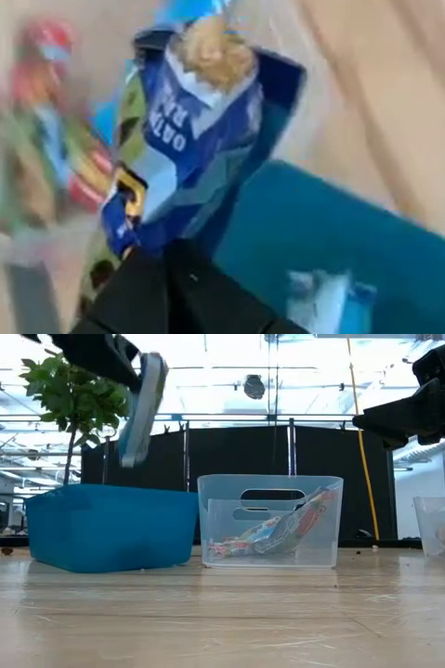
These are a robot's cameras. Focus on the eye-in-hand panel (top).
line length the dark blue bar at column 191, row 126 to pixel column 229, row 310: 1.3 in
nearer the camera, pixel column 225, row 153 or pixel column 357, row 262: pixel column 225, row 153
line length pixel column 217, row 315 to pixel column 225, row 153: 1.2 in
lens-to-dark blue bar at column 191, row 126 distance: 3.8 in
